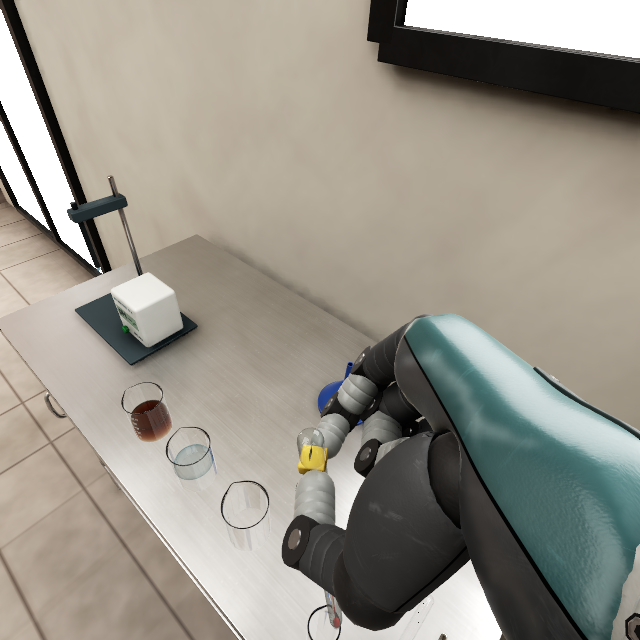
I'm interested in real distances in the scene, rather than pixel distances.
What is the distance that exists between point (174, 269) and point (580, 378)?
3.406 ft

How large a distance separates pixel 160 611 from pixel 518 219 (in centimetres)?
153.6

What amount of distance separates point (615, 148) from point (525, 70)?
0.526 ft

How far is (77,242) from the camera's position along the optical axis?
2.463 m

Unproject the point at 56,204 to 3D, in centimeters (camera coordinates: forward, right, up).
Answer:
(236.9, -155.2, 68.0)

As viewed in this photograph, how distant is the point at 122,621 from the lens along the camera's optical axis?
128.0cm

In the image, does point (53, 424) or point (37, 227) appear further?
point (37, 227)

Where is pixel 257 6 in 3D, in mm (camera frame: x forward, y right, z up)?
(807, -125, 629)

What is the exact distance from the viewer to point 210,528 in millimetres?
653

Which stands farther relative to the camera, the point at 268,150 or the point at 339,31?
the point at 268,150

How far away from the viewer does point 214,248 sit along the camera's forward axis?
1.274 meters

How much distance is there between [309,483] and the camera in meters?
0.157

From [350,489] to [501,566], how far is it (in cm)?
69.2

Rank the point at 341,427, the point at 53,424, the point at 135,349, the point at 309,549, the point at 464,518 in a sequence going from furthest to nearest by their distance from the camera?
the point at 53,424, the point at 135,349, the point at 341,427, the point at 309,549, the point at 464,518

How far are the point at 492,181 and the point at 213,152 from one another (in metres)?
0.789

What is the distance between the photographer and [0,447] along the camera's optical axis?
170.2cm

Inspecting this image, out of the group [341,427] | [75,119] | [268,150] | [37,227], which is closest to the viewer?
[341,427]

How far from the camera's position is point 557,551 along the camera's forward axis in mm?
63

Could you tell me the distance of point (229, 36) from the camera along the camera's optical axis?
0.892 m

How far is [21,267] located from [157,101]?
2.098m

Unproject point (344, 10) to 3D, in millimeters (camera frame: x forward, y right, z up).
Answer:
(694, 42, 534)

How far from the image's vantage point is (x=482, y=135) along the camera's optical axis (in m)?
0.644

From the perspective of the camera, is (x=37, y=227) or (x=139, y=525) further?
(x=37, y=227)
